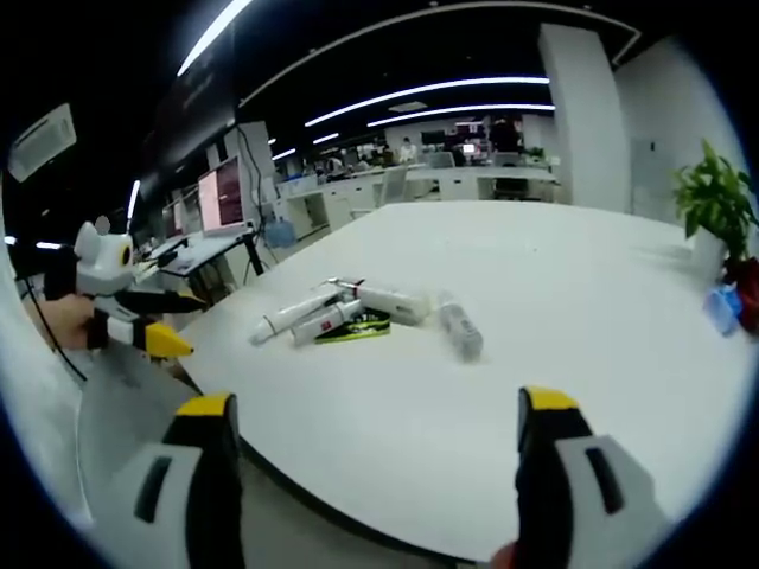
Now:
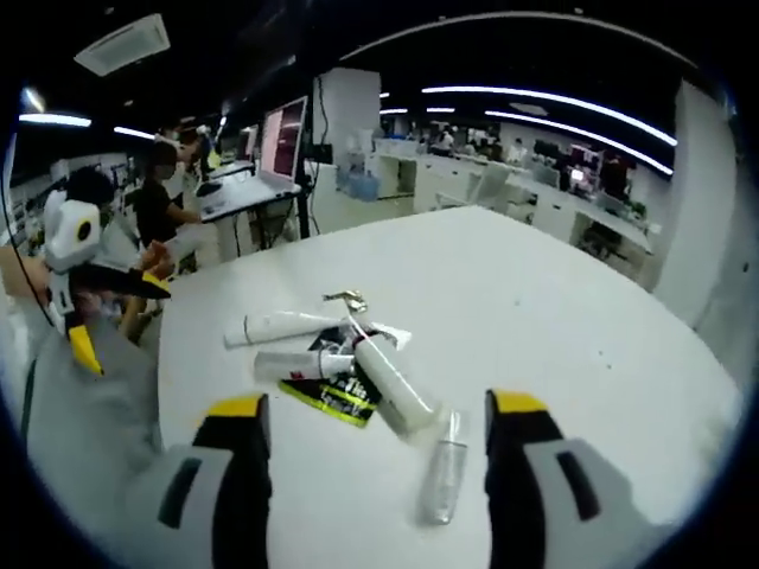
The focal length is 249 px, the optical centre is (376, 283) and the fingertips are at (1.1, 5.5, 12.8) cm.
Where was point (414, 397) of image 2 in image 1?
[409, 298]
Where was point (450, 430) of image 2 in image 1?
[444, 302]
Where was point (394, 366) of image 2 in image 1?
[385, 290]
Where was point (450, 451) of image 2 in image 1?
[450, 309]
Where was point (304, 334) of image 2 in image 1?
[314, 311]
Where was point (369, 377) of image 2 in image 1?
[373, 308]
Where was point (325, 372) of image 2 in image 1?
[345, 315]
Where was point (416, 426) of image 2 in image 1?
[422, 315]
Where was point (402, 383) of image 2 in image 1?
[398, 293]
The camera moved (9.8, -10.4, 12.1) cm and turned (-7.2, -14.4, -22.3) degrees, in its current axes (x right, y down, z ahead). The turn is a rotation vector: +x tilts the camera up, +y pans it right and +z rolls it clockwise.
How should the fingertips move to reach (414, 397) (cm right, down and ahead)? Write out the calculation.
Same point in image 1: (409, 298)
Lens distortion: too large to triangulate
Depth by eye: about 22.9 cm
Right of the camera: about 3.8 cm
Down from the camera: about 11.5 cm
From the fingertips = (right, down, depth) - fingertips = (3.8, 11.5, 22.9) - (1.1, 5.5, 12.8) = (2.7, 6.0, 10.1) cm
If I closed now, would that point be between the fingertips? no
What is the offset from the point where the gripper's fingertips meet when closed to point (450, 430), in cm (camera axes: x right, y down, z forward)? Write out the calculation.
Same point in image 1: (444, 302)
Lens distortion: too large to triangulate
Depth by eye: about 20.3 cm
Right of the camera: about 7.1 cm
Down from the camera: about 14.3 cm
From the fingertips = (right, down, depth) - fingertips = (7.1, 14.3, 20.3) - (1.1, 5.5, 12.8) = (6.0, 8.8, 7.5) cm
If I closed now, would that point be between the fingertips? no
